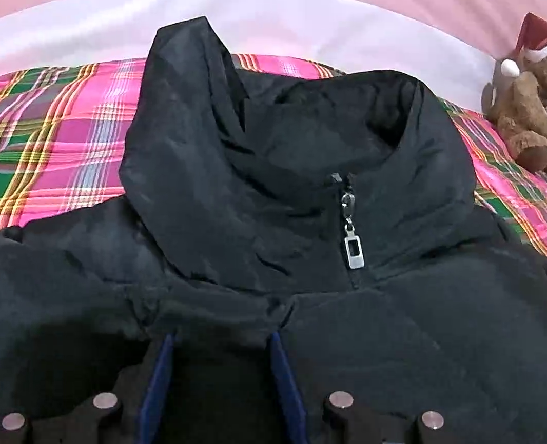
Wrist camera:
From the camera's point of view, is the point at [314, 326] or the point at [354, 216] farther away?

The point at [354, 216]

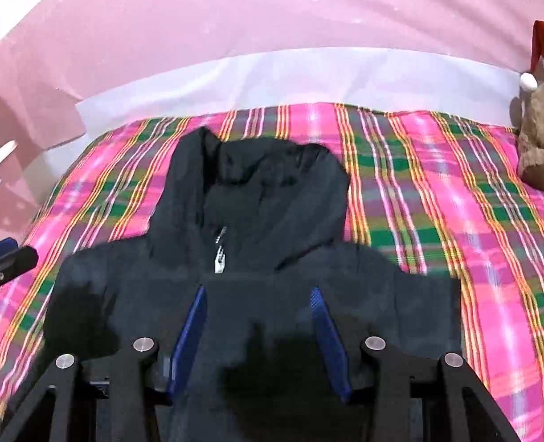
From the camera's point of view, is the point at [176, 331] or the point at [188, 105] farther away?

The point at [188, 105]

